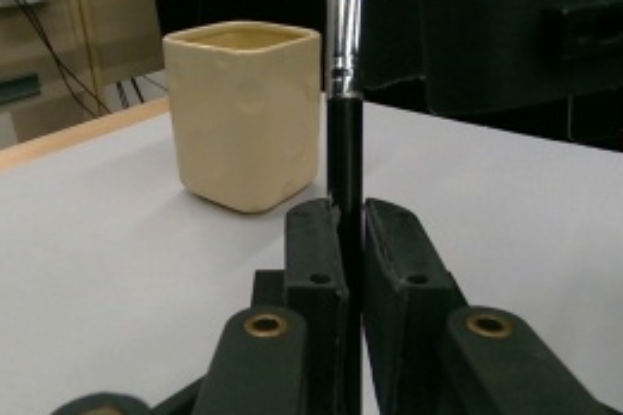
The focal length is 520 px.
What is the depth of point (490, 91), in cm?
9.3
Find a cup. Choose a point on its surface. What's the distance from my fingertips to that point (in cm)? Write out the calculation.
Where the fingertips would meet: pixel (338, 249), depth ≈ 11.4 cm
Cup: pixel (242, 65), depth ≈ 29.0 cm
Forward = object depth - fingertip depth = 29.0 - 11.4 = 17.6 cm
Right of the fingertips ≈ -3.9 cm
Down from the fingertips ≈ -9.1 cm
Total distance = √(forward² + right² + down²) = √(17.6² + (-3.9)² + (-9.1)²) = 20.2 cm
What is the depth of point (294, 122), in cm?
33.0
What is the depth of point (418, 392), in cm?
7.8
